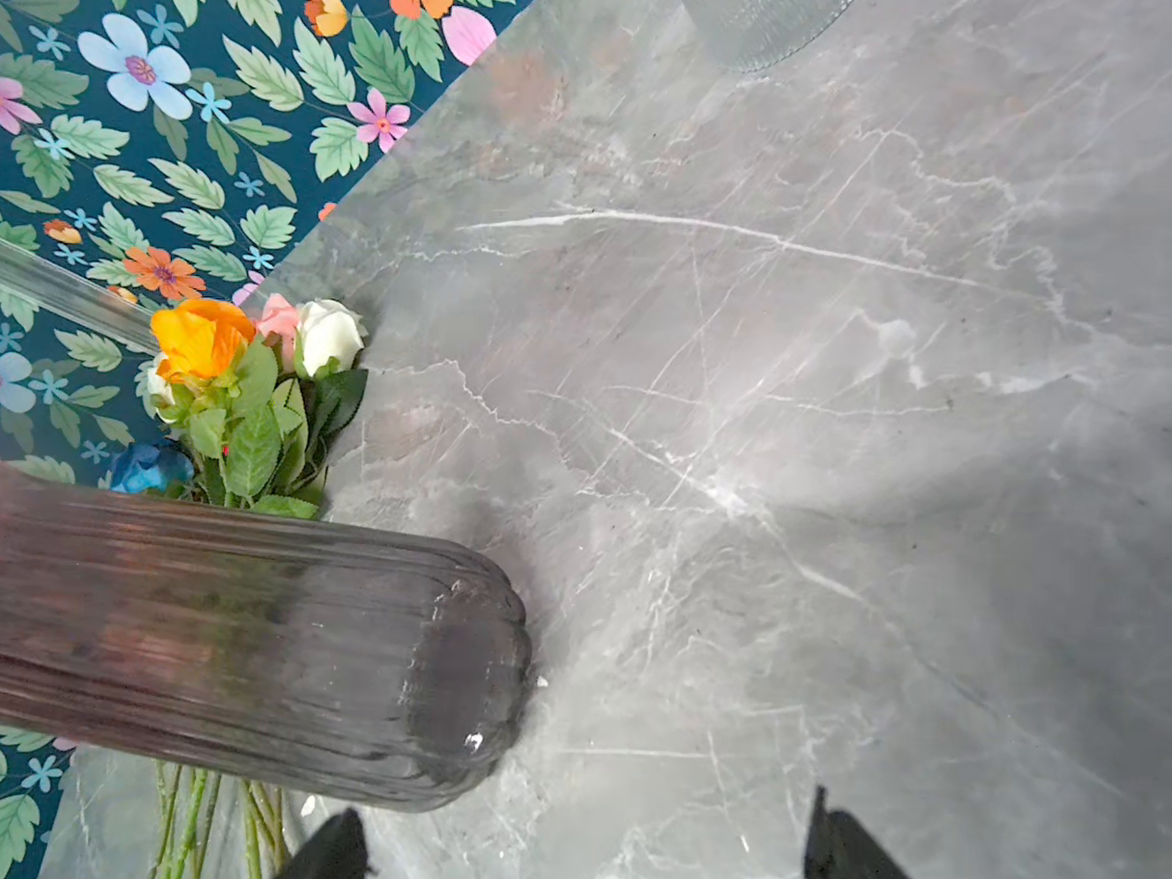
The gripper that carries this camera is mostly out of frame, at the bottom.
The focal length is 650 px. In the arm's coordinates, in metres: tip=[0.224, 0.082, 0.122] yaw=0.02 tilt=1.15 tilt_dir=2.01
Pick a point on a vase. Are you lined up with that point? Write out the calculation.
Vase: at (311, 656)
Going straight down, the gripper lands at: (875, 853)
Offset right in the picture ≈ -0.137 m
Offset up in the picture ≈ 0.055 m
Picture right, in the arm's axes = (cos(yaw), sin(yaw)) = (cos(0.02), sin(0.02)) = (1.000, 0.020)
Picture up, in the arm's axes = (-sin(yaw), cos(yaw)) = (-0.020, 1.000)
Move = offset right · picture right + offset up · picture up = -0.137 · (1.000, 0.020) + 0.055 · (-0.020, 1.000) = (-0.138, 0.052) m
Goal = tip + move = (0.224, 0.082) + (-0.138, 0.052) = (0.086, 0.134) m
Distance to move = √((-0.138)² + 0.052²) = 0.147 m
Lined up (within 0.02 m)? 0.147 ≥ 0.02, so no
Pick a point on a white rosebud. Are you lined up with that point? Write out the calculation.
White rosebud: at (330, 335)
Going straight down, the gripper lands at: (875, 853)
Offset right in the picture ≈ -0.297 m
Offset up in the picture ≈ 0.309 m
Picture right, in the arm's axes = (cos(yaw), sin(yaw)) = (cos(0.02), sin(0.02)) = (1.000, 0.020)
Picture up, in the arm's axes = (-sin(yaw), cos(yaw)) = (-0.020, 1.000)
Move = offset right · picture right + offset up · picture up = -0.297 · (1.000, 0.020) + 0.309 · (-0.020, 1.000) = (-0.303, 0.303) m
Goal = tip + move = (0.224, 0.082) + (-0.303, 0.303) = (-0.079, 0.385) m
Distance to move = √((-0.303)² + 0.303²) = 0.429 m
Lined up (within 0.02 m)? 0.429 ≥ 0.02, so no
